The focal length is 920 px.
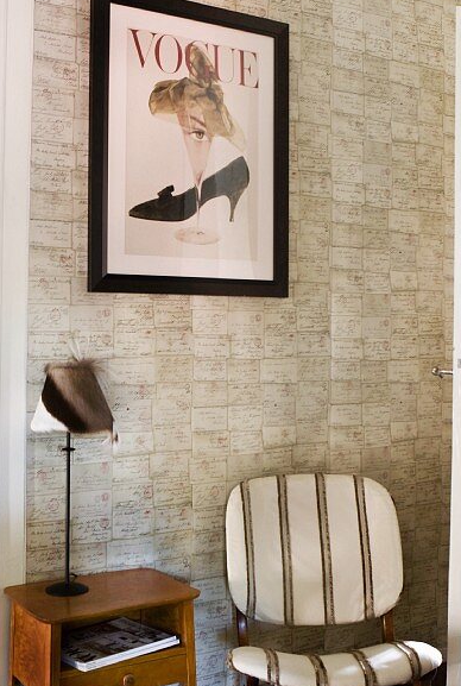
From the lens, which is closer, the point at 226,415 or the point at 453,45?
the point at 226,415

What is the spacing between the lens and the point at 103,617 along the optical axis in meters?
2.60

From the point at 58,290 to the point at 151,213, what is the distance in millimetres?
411

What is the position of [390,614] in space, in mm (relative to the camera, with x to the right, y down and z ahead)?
(536, 909, 3072)

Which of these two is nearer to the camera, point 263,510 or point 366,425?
point 263,510

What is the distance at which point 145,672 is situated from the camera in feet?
8.55

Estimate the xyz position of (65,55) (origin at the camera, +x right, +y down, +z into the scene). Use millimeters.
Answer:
(-512, -893, 2893)

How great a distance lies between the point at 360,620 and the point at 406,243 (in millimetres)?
1520

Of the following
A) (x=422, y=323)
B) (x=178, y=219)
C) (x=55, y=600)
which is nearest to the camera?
(x=55, y=600)

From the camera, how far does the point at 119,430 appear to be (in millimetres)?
2998

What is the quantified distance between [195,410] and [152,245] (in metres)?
0.58

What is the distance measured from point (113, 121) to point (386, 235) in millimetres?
1249

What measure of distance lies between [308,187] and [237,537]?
4.35 feet

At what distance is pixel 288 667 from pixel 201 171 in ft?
5.30

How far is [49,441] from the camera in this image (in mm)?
2846

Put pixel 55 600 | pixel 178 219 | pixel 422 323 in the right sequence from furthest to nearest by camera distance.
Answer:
1. pixel 422 323
2. pixel 178 219
3. pixel 55 600

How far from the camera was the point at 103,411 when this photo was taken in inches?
108

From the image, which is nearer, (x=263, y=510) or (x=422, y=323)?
(x=263, y=510)

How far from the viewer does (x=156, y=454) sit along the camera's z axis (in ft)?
10.1

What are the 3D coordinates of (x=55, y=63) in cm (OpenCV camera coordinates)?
(-54, -86, 287)

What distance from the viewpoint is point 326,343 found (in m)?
3.48

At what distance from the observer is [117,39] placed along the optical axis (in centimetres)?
296

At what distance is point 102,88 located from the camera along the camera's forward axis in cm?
293
